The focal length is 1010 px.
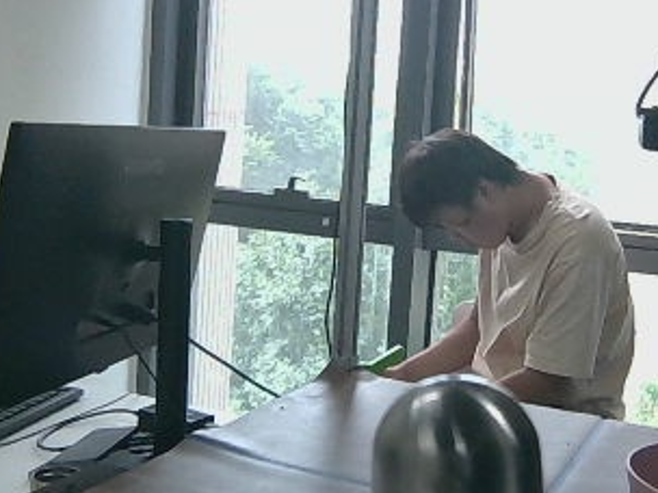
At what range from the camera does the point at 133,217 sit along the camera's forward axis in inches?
51.72

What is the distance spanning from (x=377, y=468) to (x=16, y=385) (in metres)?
1.080

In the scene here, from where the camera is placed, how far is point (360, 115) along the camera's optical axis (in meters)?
1.449

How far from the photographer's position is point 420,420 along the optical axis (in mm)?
135

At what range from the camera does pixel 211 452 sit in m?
1.129

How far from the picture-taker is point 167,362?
1.299 metres

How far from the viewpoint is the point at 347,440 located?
120.1cm

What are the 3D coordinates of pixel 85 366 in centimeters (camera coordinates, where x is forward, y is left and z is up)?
(127.5, 30.0, -14.8)

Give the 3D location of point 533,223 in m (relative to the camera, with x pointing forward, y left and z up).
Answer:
(2.003, -0.411, 0.046)

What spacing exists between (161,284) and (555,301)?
0.946 meters

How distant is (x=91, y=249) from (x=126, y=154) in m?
0.128

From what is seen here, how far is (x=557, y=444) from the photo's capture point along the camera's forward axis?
4.001ft

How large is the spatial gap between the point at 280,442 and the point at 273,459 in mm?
59

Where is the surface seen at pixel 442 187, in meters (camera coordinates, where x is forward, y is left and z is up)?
(1.978, -0.225, 0.118)

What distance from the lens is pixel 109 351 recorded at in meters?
1.317

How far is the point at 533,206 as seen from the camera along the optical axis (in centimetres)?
200.2
